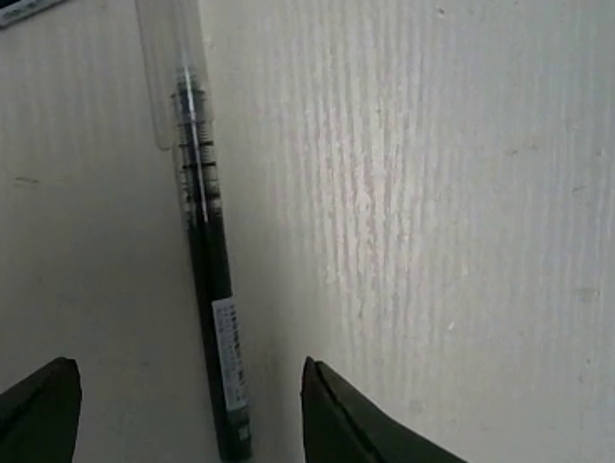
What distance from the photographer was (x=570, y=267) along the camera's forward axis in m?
0.184

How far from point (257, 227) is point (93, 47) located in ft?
0.203

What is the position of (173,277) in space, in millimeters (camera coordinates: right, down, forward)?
(-36, 12, 172)

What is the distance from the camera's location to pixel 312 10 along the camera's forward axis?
172 mm

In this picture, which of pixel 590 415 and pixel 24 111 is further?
pixel 590 415

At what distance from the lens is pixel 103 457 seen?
0.568 feet

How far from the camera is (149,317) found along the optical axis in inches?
6.78

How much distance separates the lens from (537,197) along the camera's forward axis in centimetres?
18.2

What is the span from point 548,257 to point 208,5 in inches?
4.32

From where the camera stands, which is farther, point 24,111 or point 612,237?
point 612,237

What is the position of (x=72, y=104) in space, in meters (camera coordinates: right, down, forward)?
(-0.060, -0.033, 0.166)

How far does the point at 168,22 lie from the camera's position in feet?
0.549

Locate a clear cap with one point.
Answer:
(171, 37)

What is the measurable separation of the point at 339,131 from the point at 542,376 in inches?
3.41

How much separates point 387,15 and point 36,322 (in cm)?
12.1

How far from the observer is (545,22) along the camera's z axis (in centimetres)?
17.9

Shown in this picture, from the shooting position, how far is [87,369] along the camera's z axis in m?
0.171
